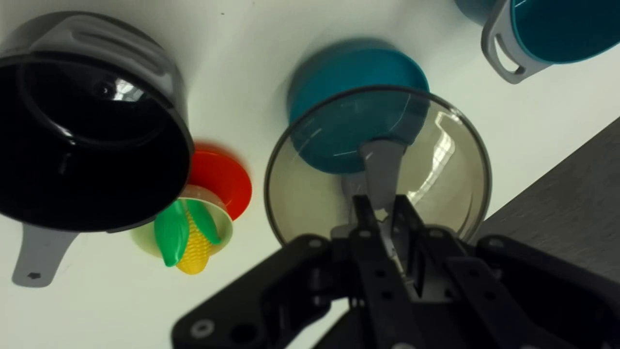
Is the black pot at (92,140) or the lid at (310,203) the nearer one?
lid
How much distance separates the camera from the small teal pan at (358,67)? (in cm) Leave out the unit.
27.1
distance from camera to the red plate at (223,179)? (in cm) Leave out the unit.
30.6
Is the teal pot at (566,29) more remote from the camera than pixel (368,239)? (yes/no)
Yes.
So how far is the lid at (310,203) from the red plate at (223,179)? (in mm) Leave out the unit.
139
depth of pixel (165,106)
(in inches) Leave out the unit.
7.1
